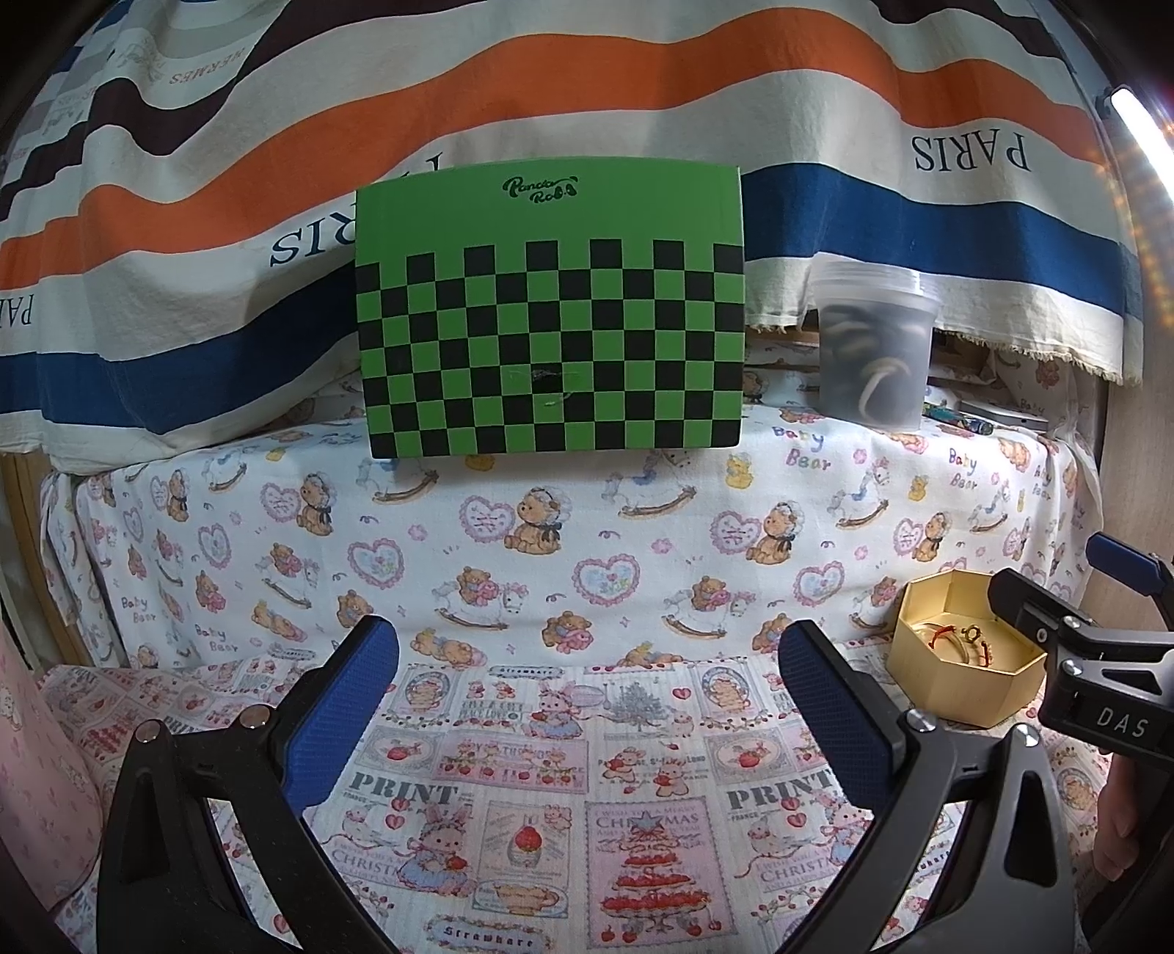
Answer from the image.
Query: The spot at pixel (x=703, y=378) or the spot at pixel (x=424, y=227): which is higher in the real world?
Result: the spot at pixel (x=424, y=227)
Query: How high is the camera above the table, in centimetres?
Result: about 18.1 cm
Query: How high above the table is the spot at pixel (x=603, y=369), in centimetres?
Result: about 17.2 cm
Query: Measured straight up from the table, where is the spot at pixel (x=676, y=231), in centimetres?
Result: about 23.2 cm
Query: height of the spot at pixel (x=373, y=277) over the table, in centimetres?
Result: about 21.8 cm
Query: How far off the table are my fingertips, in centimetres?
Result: about 10.7 cm
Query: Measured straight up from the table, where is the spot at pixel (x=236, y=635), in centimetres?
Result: about 0.0 cm
